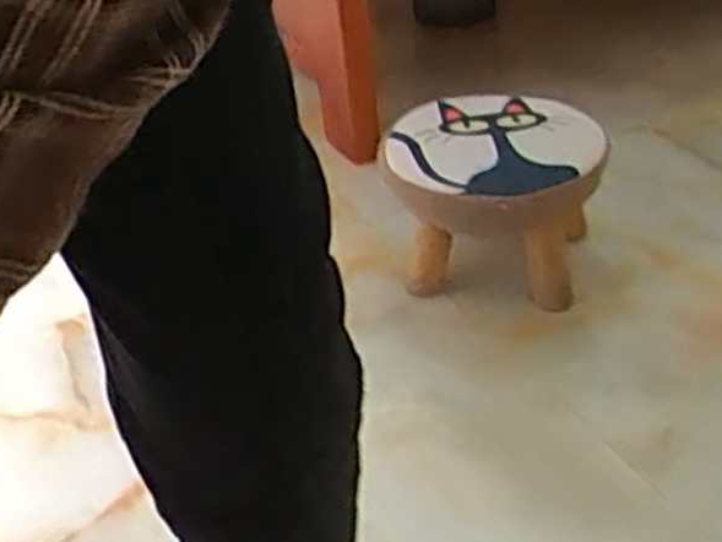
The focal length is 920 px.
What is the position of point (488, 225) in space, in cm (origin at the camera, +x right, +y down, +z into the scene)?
(13.8, -5.0, 99.0)

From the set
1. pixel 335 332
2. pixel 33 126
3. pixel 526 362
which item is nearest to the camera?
pixel 33 126

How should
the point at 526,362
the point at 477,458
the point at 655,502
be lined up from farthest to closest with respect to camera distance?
the point at 526,362 → the point at 477,458 → the point at 655,502

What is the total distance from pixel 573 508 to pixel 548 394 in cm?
17.3

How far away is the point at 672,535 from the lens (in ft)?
2.663

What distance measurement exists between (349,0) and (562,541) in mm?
831

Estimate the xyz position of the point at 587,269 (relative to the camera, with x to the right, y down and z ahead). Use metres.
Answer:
(0.289, -0.002, 1.163)

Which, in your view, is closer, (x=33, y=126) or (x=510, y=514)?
(x=33, y=126)

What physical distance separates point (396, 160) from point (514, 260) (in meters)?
0.183

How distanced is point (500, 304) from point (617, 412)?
0.642 ft

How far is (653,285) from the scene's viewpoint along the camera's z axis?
1095mm

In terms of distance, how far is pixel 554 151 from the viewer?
3.433 feet

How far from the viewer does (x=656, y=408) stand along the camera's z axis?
97.7 cm

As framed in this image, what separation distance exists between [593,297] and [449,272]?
0.191 meters

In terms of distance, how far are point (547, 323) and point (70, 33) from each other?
0.951m

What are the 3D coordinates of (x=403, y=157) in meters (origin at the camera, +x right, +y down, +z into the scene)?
(0.050, -0.132, 1.072)

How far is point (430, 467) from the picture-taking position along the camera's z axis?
0.943 meters

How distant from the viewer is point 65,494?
3.245 feet

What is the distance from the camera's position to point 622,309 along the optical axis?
1.113m

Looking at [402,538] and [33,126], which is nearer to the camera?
[33,126]

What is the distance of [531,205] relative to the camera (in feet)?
3.478

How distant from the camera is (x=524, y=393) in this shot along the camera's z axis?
101.8 centimetres

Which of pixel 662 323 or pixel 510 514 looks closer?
pixel 510 514
